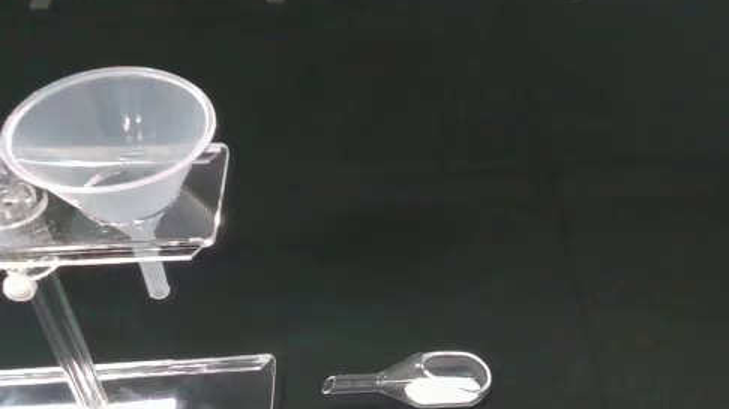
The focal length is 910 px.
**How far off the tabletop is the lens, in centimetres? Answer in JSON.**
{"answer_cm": 47.2}

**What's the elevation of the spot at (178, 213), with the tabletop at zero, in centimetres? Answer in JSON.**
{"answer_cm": 18.4}

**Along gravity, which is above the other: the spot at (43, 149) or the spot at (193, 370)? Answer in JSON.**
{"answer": "spot at (43, 149)"}

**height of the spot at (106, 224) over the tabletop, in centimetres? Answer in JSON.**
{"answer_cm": 18.4}

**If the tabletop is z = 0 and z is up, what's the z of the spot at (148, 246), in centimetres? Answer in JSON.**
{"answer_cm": 18.2}

